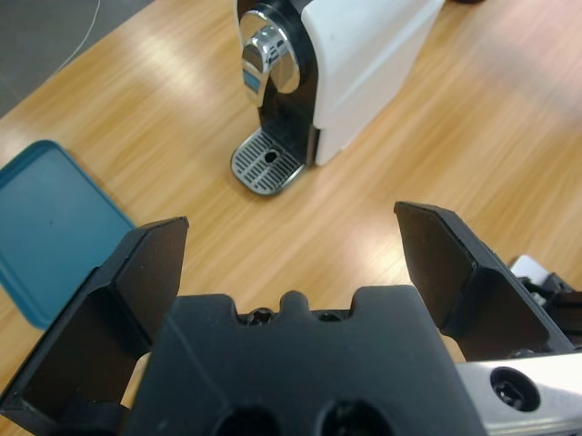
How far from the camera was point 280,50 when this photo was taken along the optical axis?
203 millimetres

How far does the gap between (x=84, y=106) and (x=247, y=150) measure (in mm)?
267

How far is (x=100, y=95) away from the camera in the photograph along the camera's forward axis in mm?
401

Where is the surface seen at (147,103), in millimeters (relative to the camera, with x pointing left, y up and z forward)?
(221, 197, 400)

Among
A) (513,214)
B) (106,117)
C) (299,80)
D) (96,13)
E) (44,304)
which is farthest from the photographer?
(96,13)

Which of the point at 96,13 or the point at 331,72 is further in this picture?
the point at 96,13

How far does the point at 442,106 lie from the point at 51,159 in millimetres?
573

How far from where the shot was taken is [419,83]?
1.352ft

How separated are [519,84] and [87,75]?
2.211 feet

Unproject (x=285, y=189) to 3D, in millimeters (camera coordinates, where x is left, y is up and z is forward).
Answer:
(16, 64, 372)

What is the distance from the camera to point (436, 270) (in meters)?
0.095

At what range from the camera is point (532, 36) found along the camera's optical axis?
0.437 meters

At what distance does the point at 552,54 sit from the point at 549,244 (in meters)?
0.336

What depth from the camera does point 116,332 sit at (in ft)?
0.261

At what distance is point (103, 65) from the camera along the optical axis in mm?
414

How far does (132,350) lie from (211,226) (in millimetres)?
285

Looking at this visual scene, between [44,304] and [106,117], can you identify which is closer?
[44,304]

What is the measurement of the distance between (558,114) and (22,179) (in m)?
0.798

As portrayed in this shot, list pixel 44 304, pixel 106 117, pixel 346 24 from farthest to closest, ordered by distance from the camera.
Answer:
pixel 106 117 > pixel 44 304 > pixel 346 24

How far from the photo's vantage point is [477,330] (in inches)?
3.25

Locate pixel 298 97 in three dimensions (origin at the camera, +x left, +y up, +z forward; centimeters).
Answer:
(-0.2, 12.8, 25.0)

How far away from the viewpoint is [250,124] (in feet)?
1.290
